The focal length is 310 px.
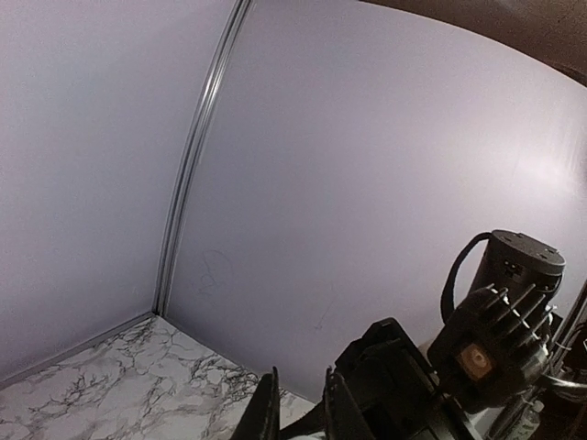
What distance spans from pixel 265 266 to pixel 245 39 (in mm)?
569

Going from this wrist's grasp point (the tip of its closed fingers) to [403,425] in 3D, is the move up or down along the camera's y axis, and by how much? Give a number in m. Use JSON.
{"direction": "down", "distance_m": 0.039}

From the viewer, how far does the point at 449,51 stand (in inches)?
21.04

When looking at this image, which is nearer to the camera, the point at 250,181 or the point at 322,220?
the point at 322,220

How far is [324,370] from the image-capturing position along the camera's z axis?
711 millimetres

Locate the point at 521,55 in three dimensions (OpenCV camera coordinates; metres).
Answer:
(0.479, -0.368, 0.480)

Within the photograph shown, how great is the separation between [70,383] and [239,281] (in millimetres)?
474

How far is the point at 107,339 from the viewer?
0.62m

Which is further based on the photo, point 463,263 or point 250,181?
point 250,181

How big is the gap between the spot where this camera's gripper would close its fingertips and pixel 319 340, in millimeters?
654

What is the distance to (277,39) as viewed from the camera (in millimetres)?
652

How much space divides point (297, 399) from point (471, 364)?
0.69 m

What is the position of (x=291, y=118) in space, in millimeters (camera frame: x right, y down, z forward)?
(-19, -240, 665)

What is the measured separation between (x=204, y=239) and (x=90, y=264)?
30.1 cm

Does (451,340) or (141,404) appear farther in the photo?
(141,404)

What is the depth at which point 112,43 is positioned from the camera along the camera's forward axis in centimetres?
41.9

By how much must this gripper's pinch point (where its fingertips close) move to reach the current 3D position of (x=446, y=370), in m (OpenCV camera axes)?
(0.055, 0.003, 0.008)

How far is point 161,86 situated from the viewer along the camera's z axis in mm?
581

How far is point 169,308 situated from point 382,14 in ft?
3.16

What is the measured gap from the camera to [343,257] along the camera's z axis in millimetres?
665

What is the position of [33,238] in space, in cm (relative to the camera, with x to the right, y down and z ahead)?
(-47.8, 2.3, 41.4)

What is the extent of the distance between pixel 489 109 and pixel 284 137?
452mm

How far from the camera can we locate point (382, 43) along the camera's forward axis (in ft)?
1.90

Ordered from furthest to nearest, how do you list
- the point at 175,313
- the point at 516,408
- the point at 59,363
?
1. the point at 175,313
2. the point at 516,408
3. the point at 59,363

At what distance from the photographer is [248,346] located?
773 mm

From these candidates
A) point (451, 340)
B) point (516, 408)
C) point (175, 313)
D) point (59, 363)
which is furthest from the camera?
point (175, 313)

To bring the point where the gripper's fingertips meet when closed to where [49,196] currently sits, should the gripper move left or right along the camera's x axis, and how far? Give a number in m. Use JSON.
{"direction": "left", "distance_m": 0.446}
